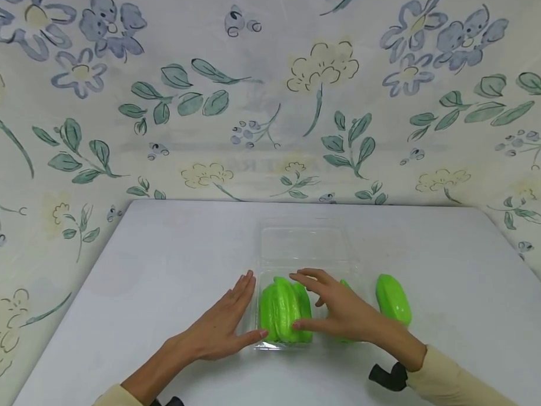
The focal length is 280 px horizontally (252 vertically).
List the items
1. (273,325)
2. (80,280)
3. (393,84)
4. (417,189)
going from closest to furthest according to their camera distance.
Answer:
1. (273,325)
2. (393,84)
3. (80,280)
4. (417,189)

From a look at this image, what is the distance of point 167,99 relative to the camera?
56.7cm

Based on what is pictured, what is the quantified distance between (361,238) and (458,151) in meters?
0.320

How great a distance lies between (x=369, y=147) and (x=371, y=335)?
45.3 cm

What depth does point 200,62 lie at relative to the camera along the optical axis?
511 mm

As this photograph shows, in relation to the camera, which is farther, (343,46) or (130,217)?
(130,217)

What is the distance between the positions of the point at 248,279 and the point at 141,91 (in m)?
0.454

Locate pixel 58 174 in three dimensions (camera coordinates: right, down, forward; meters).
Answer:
(-0.396, -0.060, 0.533)

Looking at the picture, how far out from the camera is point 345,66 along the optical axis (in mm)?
511

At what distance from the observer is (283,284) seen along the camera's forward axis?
500mm

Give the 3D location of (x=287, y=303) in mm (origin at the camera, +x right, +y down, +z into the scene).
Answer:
(29, 187, 467)

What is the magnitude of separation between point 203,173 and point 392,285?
0.516 metres

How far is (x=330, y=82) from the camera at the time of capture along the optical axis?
0.534m

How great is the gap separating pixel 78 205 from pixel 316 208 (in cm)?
55.8

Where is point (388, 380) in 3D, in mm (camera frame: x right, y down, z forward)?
(169, 282, 394)

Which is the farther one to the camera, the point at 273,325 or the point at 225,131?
the point at 225,131

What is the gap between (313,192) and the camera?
0.763m

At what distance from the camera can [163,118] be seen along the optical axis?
596 millimetres

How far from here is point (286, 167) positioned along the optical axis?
0.693m

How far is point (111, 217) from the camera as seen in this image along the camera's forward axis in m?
0.711

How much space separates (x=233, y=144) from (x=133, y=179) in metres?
0.287

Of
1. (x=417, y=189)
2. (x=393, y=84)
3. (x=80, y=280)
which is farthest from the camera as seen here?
(x=417, y=189)
